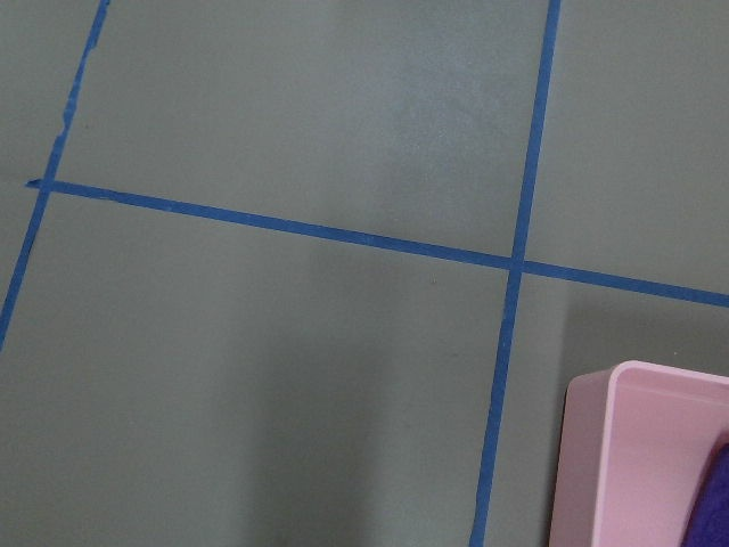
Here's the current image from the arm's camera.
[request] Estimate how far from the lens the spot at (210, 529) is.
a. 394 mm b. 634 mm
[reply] a
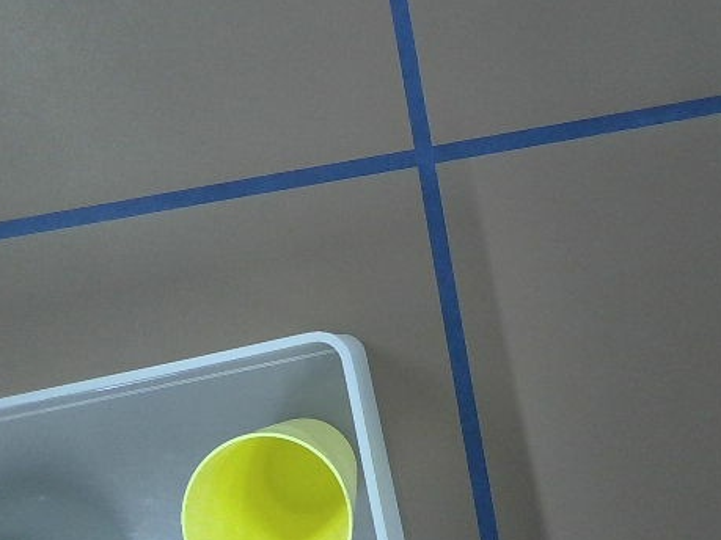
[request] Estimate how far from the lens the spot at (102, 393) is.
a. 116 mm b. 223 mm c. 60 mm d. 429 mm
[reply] d
